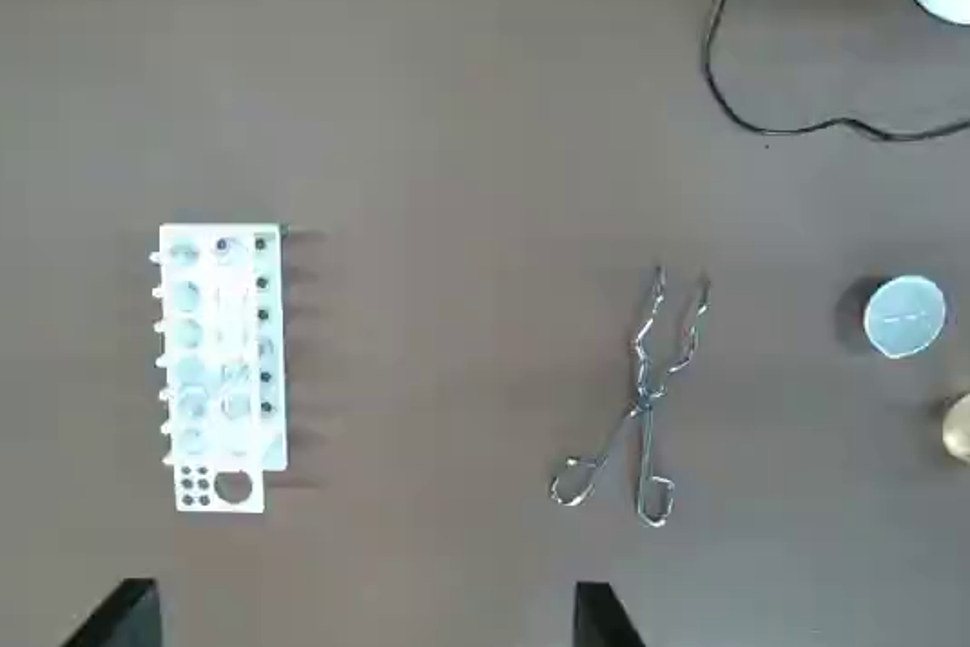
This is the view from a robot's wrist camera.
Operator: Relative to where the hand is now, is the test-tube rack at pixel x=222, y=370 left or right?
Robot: Left.
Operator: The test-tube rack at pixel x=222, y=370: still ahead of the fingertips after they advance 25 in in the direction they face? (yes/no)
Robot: No.
